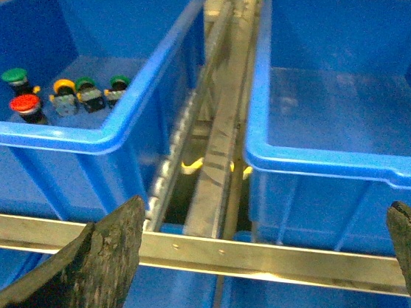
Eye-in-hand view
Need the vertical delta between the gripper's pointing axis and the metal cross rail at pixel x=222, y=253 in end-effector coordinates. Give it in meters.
down 0.22 m
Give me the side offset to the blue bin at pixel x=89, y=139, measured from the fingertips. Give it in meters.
left 0.14 m
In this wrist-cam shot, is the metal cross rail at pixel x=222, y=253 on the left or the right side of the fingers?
left
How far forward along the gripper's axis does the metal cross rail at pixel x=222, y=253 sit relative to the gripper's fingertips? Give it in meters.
approximately 0.16 m
